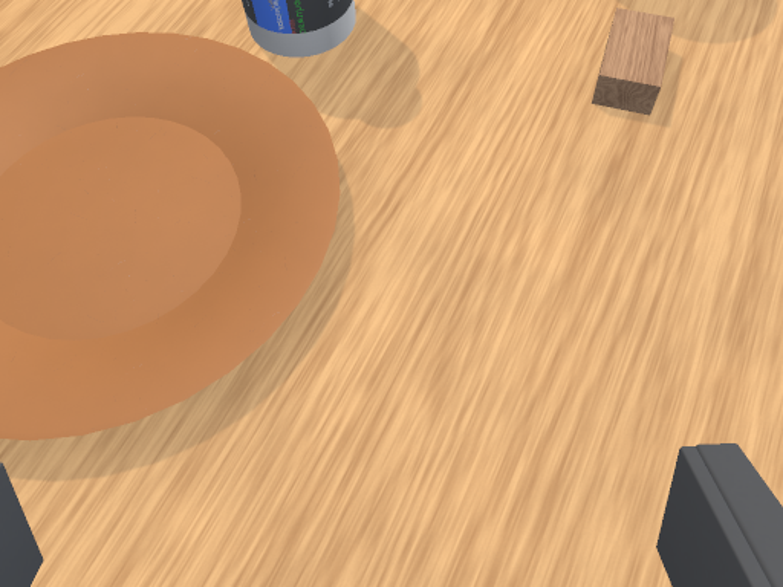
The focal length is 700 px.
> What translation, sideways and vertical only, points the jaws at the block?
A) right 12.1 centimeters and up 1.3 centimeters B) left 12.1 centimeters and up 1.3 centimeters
A
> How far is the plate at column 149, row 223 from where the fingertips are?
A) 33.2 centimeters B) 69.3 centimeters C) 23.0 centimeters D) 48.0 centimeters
C
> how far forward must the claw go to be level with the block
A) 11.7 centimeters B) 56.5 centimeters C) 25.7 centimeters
C
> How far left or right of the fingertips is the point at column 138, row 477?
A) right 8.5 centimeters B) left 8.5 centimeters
B
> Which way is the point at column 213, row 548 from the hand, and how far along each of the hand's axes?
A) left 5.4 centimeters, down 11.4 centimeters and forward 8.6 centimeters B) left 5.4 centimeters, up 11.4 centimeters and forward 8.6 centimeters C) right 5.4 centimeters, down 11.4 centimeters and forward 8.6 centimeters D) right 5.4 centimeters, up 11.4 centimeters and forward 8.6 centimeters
A
